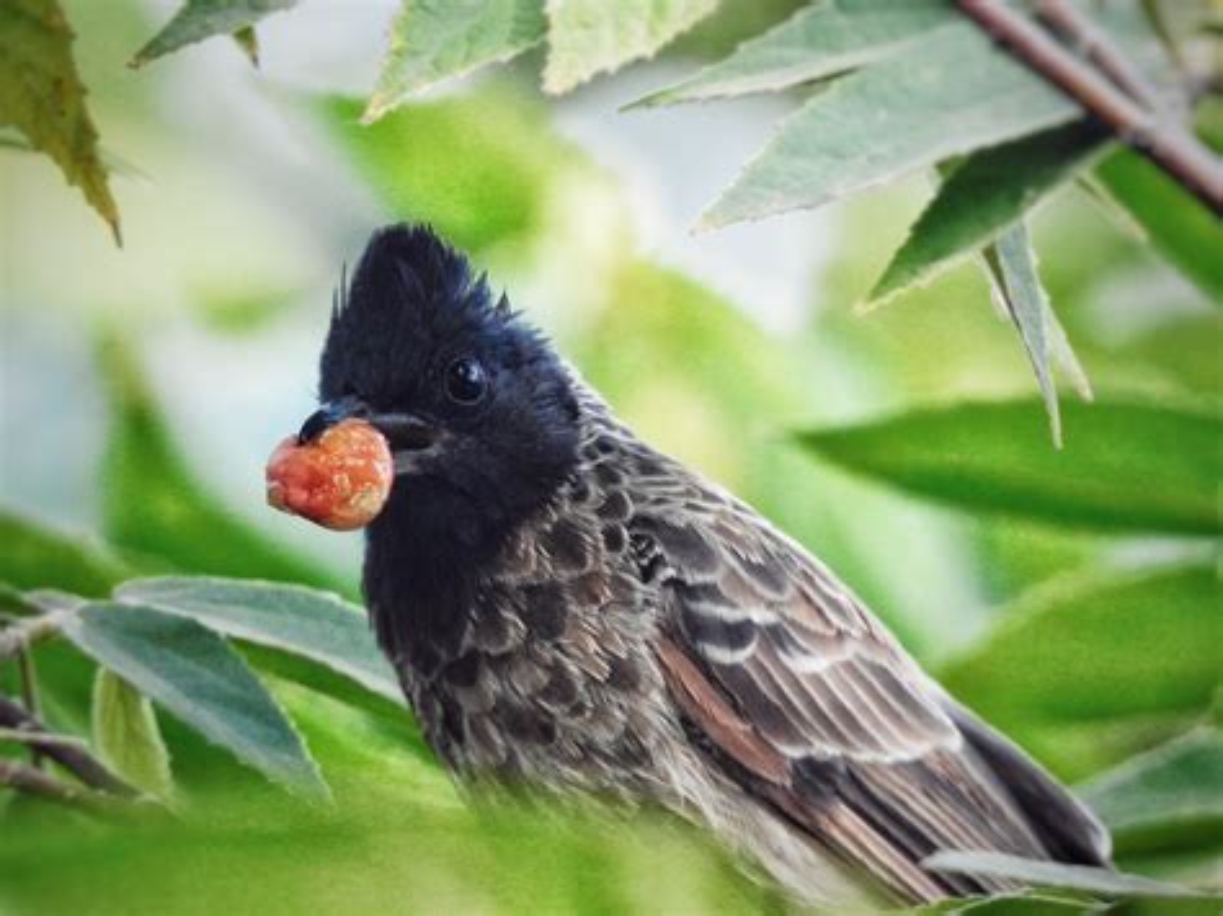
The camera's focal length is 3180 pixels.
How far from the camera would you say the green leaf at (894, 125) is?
Around 0.49 meters.

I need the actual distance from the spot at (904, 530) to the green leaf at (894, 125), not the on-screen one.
Around 0.10 meters.

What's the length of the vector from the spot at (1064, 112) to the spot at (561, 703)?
Around 0.13 meters.

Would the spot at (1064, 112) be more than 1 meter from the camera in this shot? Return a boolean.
False

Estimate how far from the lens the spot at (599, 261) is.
Around 0.57 meters.

